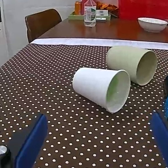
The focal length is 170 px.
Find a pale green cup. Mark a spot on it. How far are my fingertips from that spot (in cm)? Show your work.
Where the fingertips would meet: at (98, 115), depth ~ 13.1 cm
Pale green cup: at (132, 63), depth ~ 34.0 cm
Forward = object depth - fingertip depth = 34.0 - 13.1 = 20.9 cm
Right of the fingertips ~ 6.9 cm
Down from the fingertips ~ -5.0 cm
Distance = sqrt(forward**2 + right**2 + down**2) = sqrt(20.9**2 + 6.9**2 + (-5.0)**2) = 22.6 cm
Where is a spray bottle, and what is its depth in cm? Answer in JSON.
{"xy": [90, 11], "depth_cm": 88.2}
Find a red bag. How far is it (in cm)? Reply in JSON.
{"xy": [146, 2], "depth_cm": 113.1}
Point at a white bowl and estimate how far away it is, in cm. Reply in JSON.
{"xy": [153, 23], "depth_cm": 81.7}
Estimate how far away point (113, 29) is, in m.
0.86
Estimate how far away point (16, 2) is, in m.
1.34
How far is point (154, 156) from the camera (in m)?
0.20
